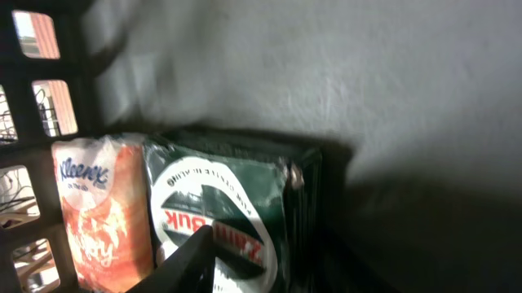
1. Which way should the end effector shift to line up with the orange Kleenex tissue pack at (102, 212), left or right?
left
